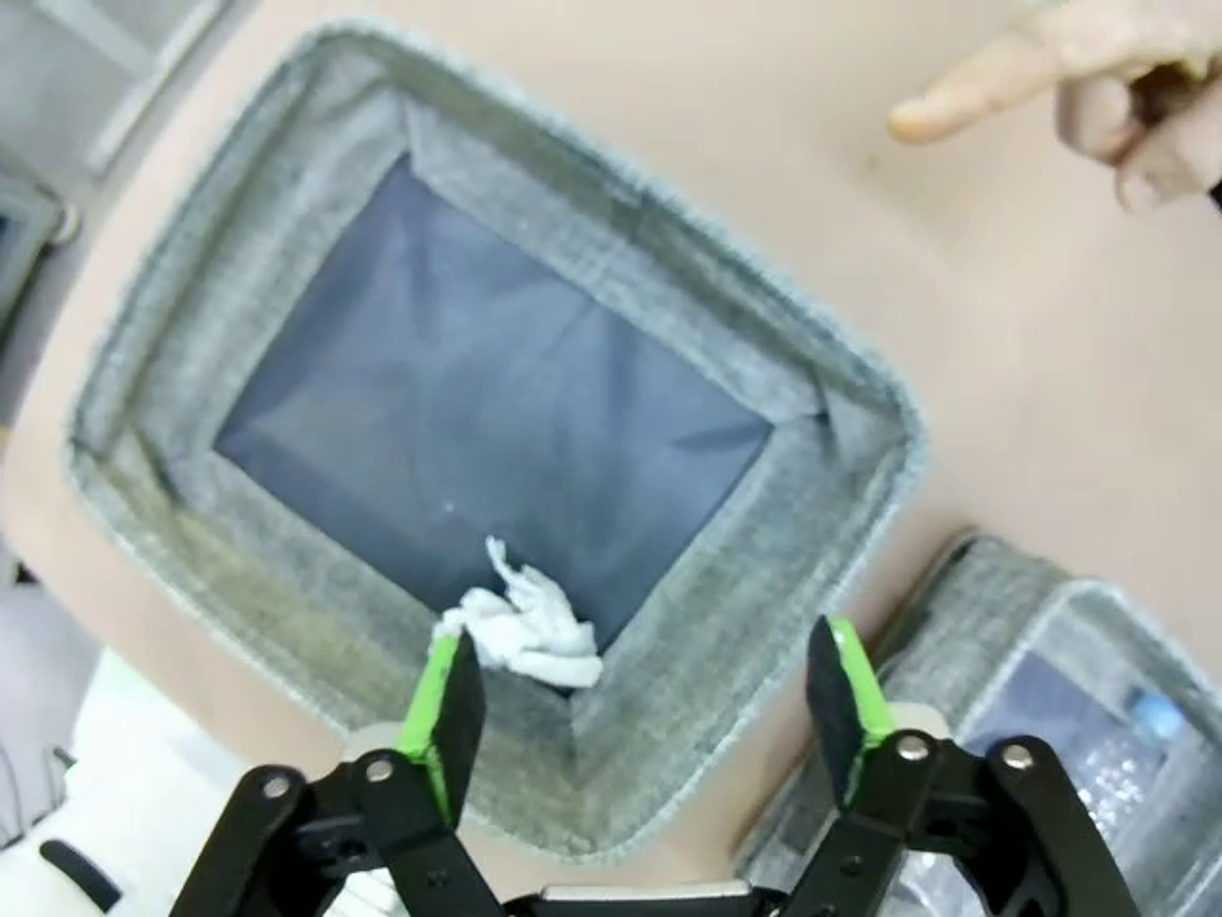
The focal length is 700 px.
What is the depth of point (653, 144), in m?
0.296
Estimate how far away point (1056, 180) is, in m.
0.299
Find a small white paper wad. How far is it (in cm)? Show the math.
Location: (526, 627)
Edge pixels: (468, 591), (603, 672)
Apparent size = √((603 - 468)² + (672 - 591)²) = 157 px
Physical size ≈ 6.8 cm
Distance = focal length · physical size / apparent size = 700 · 6.8 / 157 = 30.3 cm
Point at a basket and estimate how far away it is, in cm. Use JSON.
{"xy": [800, 497], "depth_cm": 29.2}
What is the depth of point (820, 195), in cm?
29.8
